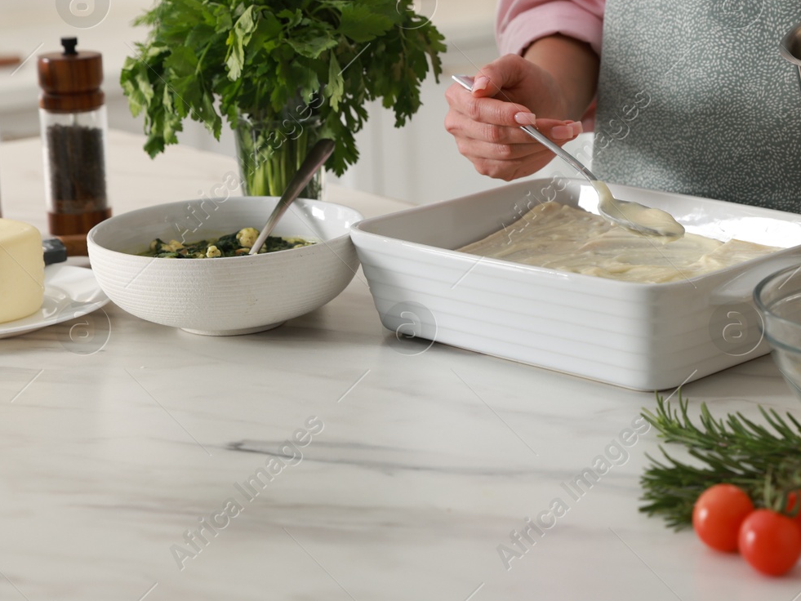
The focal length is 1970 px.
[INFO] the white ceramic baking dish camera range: 1.22 m
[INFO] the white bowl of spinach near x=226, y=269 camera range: 1.30 m
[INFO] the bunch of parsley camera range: 1.39 m
